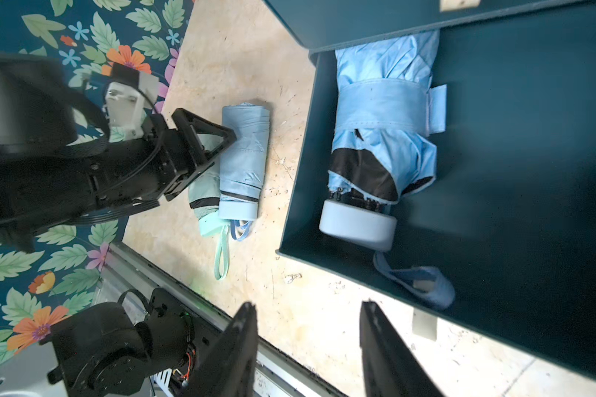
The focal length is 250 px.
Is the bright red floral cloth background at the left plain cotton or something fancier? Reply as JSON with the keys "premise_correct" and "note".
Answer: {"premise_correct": false, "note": "The floral background isn't bright red; it is dark blue-teal with green leaves and orange, pink and blue flowers. What it is made of can't be told from the photo."}
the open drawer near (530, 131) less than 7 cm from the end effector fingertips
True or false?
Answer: False.
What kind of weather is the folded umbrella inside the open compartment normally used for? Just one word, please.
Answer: Rain
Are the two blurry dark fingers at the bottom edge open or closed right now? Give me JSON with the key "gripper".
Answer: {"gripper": "open"}
